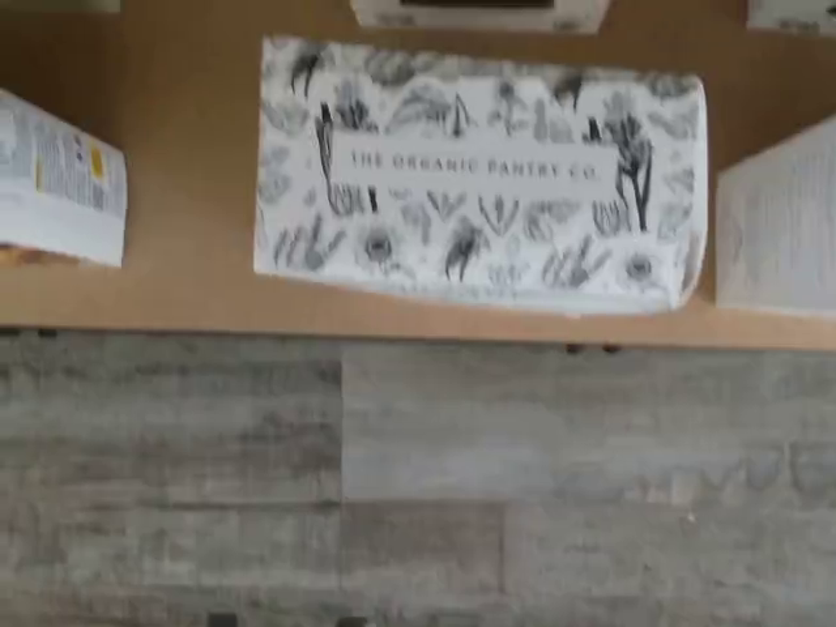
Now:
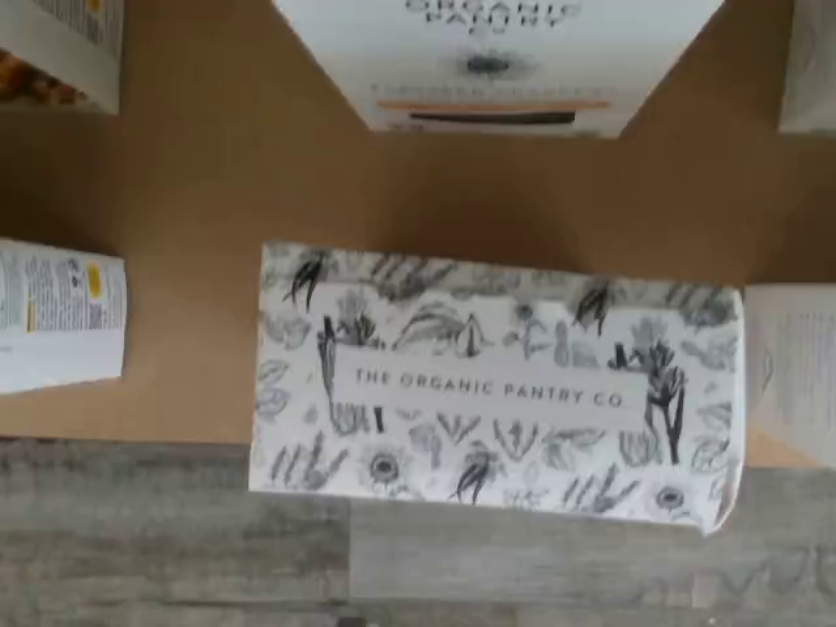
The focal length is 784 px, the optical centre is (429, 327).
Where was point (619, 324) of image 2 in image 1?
[593, 98]
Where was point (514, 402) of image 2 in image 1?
[496, 179]
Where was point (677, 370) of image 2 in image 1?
[644, 140]
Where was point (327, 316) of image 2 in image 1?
[324, 102]
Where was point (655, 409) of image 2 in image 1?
[625, 179]
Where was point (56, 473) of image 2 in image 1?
[56, 380]
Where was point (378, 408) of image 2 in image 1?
[372, 189]
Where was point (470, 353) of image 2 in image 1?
[457, 132]
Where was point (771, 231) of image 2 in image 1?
[742, 123]
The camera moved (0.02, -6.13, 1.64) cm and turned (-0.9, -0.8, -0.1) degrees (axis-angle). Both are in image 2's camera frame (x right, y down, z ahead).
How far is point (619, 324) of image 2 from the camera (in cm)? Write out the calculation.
In image 1: (593, 98)
Lens distortion: small
With the camera's turn undone = (593, 98) rotated by (0.9, 0.8, 0.1) degrees = (606, 84)
Parallax in y = 84 - 324 = -240 px
Pixels from centre = 84 - 327 = -243 px
Depth = (focal length * move down - pixels from centre * move ahead) / parallax = (784 * (-6.13) - (-243) * 1.64) / (-240) = (-4805.92 - (-398.52)) / (-240) = -4407.4 / (-240) = 18.4 cm
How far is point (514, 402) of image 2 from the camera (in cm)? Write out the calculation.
In image 1: (496, 179)
Lens distortion: small
With the camera's turn undone = (496, 179) rotated by (0.9, 0.8, 0.1) degrees = (508, 166)
Parallax in y = 166 - 402 = -236 px
Pixels from centre = 166 - 327 = -161 px
Depth = (focal length * move down - pixels from centre * move ahead) / parallax = (784 * (-6.13) - (-161) * 1.64) / (-236) = (-4805.92 - (-264.04)) / (-236) = -4541.88 / (-236) = 19.2 cm
